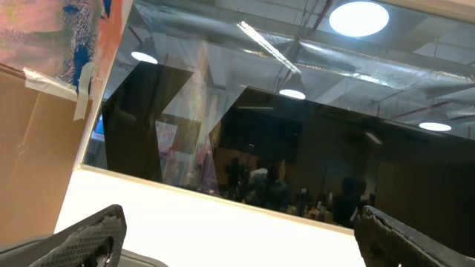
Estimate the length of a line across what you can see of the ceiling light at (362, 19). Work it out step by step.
Physical size ≈ 23.2 cm
Edge pixels: (329, 19), (388, 19)
Apparent size = 388 − 329 = 59 px
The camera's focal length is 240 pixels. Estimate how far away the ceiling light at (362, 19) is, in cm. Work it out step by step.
Distance = focal length × physical size ÷ apparent size = 240 × 23.2 ÷ 59 = 94.4 cm
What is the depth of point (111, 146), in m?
0.879
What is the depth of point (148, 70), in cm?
90.2
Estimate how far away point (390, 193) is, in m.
0.888
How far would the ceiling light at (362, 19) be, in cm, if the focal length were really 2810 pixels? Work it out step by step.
Distance = focal length × physical size ÷ apparent size = 2810 × 23.2 ÷ 59 = 1104.9 cm
